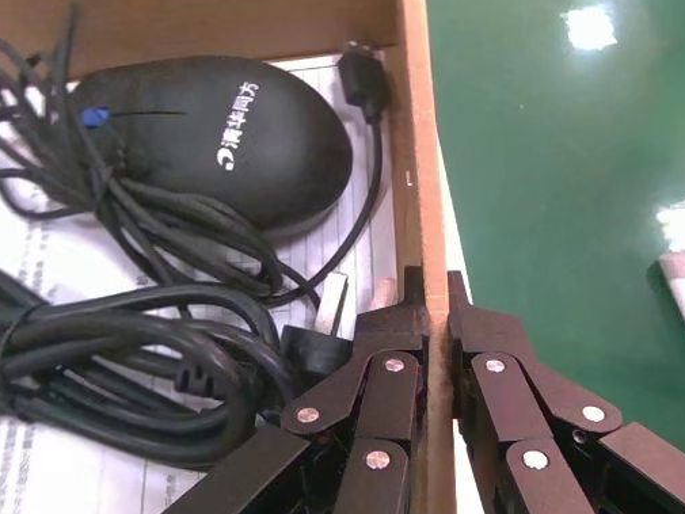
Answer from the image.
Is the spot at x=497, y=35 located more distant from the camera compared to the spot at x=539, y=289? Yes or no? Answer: Yes
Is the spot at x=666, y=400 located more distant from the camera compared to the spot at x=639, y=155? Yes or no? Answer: No
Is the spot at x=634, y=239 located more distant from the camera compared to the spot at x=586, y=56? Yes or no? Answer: No
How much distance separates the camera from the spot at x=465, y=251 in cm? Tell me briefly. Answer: Approximately 101.3 centimeters.
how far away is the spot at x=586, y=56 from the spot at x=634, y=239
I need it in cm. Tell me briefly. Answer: They're about 44.1 centimeters apart.
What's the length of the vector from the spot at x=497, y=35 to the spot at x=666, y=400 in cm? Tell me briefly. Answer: Just about 80.6 centimeters.
